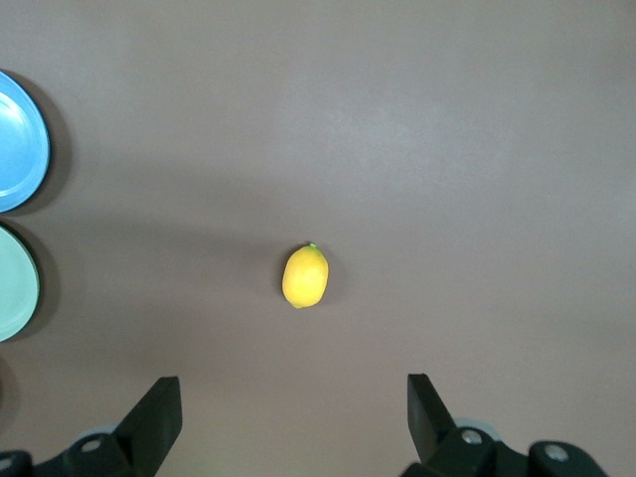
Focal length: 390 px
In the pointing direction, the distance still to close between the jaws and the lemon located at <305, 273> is 352 millimeters.
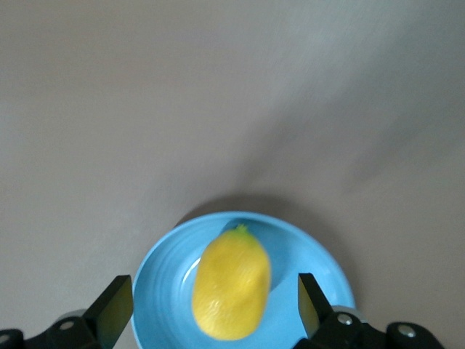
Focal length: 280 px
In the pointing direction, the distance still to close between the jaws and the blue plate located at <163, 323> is 88 millimeters.
